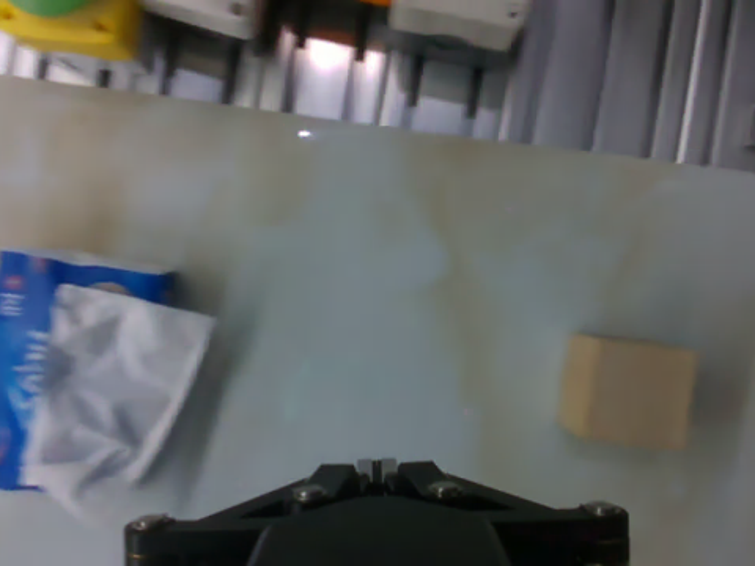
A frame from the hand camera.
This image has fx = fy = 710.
Would you mind estimating how wide the block near 628,378 is?
=> Around 7.7cm across.
please estimate depth for the block near 628,378
=> Roughly 41.3cm from the viewpoint.
